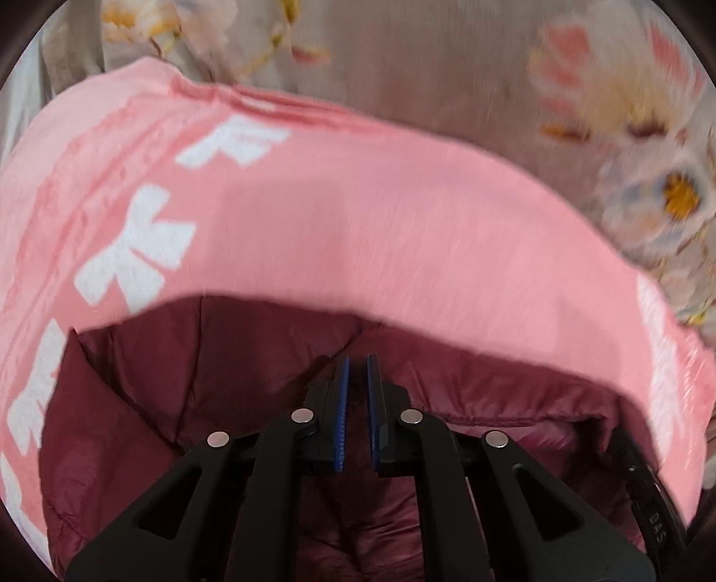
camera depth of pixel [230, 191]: 19.4 cm
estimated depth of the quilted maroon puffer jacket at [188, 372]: 9.3 cm
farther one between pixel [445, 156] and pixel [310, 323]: pixel [445, 156]
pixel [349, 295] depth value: 16.9 cm
